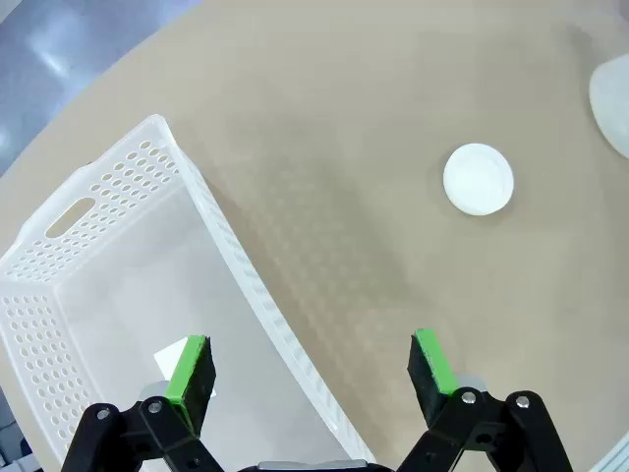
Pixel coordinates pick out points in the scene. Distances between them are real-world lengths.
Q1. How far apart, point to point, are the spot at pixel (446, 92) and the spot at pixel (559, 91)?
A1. Approx. 11.9 cm

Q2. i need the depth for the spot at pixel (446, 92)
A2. Approx. 25.9 cm

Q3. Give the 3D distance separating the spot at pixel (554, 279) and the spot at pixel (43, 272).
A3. Approx. 41.5 cm

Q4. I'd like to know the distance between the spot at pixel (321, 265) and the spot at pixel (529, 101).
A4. Approx. 22.8 cm

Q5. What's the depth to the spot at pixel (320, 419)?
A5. Approx. 23.7 cm

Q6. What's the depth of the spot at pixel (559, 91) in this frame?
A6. Approx. 25.0 cm

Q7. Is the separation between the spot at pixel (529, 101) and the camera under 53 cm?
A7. Yes

